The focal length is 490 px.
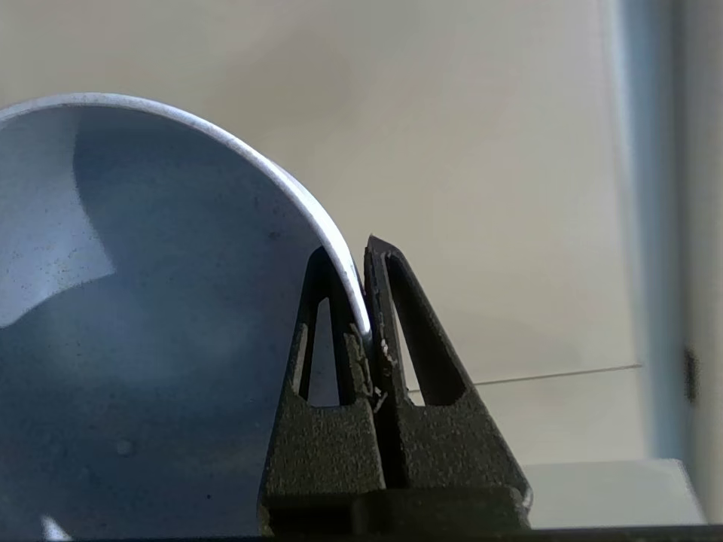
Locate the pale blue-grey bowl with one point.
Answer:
(89, 324)

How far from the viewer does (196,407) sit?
0.563ft

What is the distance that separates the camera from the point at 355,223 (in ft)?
0.802

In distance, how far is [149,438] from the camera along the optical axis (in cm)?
16.8

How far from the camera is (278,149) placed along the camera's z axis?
0.721 feet

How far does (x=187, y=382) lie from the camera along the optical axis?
172 millimetres

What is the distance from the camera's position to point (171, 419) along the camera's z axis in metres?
0.170

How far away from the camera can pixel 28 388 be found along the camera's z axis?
15.3 centimetres

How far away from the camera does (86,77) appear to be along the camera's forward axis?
0.675ft
